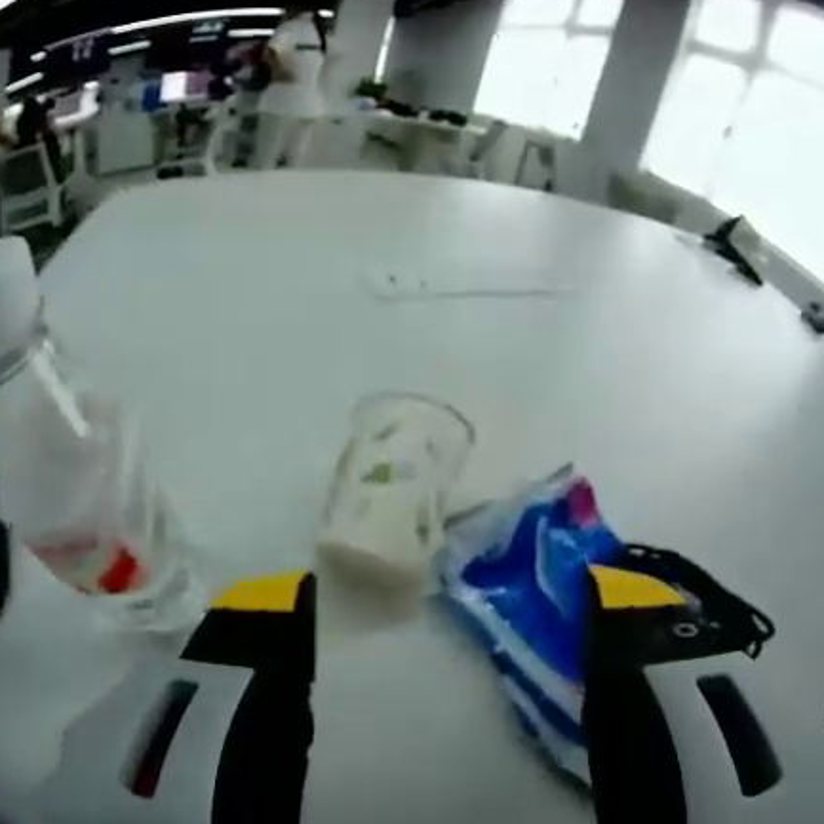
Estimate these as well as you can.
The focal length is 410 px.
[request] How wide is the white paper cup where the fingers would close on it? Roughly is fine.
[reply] 5 centimetres
